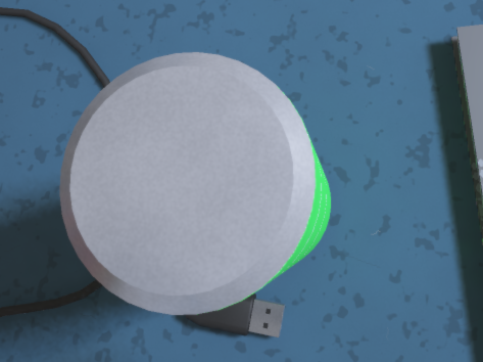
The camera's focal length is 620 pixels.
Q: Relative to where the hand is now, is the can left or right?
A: left
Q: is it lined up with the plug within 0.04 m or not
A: no
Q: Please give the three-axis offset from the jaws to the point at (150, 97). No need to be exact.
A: left 0.03 m / up 0.02 m / forward 0.05 m
